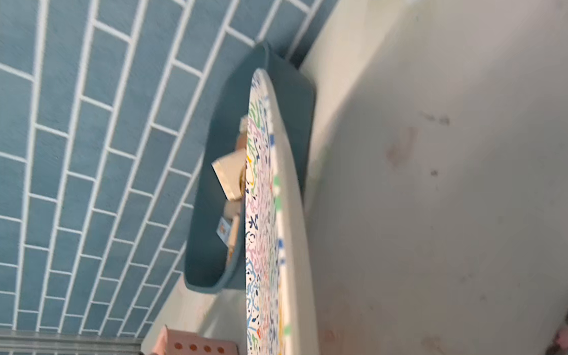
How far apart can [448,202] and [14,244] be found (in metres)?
0.692

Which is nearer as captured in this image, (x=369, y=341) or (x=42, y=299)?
(x=369, y=341)

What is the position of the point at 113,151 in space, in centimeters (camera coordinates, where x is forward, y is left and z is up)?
(52.0, 24.3, 3.0)

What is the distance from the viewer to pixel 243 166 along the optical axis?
0.428 metres

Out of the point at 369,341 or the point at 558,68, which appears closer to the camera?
the point at 558,68

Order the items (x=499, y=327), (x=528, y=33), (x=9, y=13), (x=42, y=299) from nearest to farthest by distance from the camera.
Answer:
(x=499, y=327) < (x=528, y=33) < (x=9, y=13) < (x=42, y=299)

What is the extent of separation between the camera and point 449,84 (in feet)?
0.753

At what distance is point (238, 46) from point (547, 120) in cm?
35.3

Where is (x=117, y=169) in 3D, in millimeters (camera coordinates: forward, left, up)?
(542, 249, 6)

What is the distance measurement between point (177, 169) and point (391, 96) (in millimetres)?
382

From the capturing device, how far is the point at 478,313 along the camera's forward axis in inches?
6.34

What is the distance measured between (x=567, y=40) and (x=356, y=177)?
0.497 ft

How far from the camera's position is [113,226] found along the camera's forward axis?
61.5 centimetres

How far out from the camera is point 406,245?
0.214 m

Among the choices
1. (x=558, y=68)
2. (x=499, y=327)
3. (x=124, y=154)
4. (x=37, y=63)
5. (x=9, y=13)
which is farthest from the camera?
(x=124, y=154)

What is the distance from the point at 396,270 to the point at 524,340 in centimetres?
8.3

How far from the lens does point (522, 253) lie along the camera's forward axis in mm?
153

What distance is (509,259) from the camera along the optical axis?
157 millimetres

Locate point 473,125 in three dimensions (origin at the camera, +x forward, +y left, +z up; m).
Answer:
(0.202, -0.113, 0.028)

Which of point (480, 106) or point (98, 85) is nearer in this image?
point (480, 106)

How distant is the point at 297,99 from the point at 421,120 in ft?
0.484

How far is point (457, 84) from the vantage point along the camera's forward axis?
223 millimetres

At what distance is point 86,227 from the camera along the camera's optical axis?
605mm
